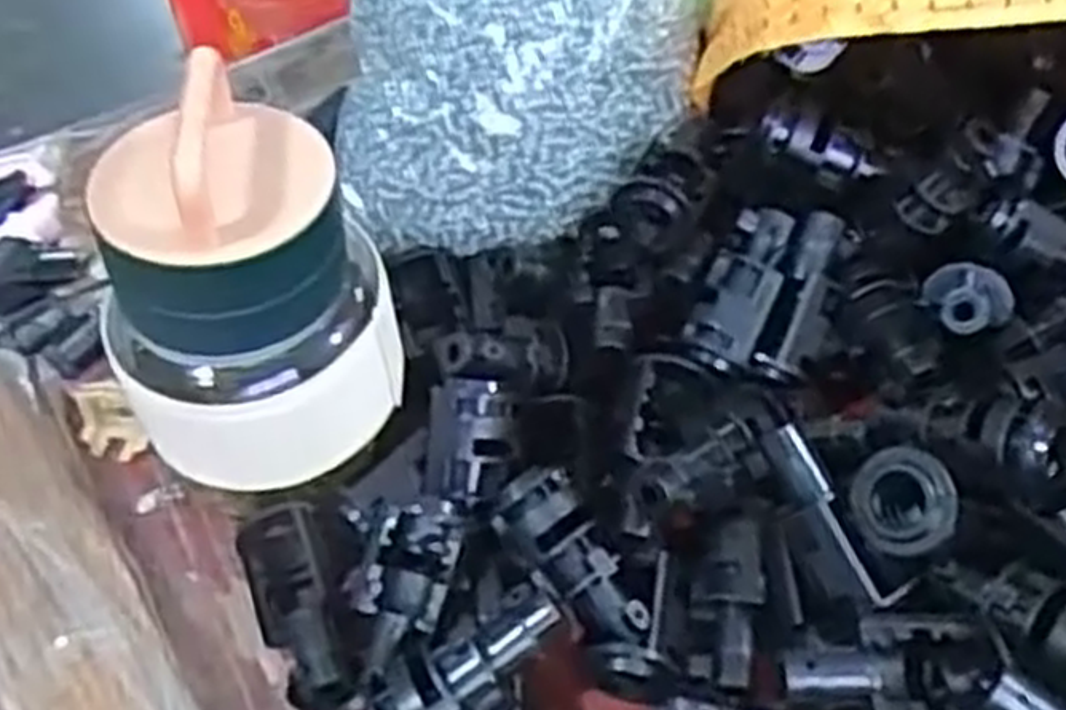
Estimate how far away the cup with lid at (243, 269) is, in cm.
32.0
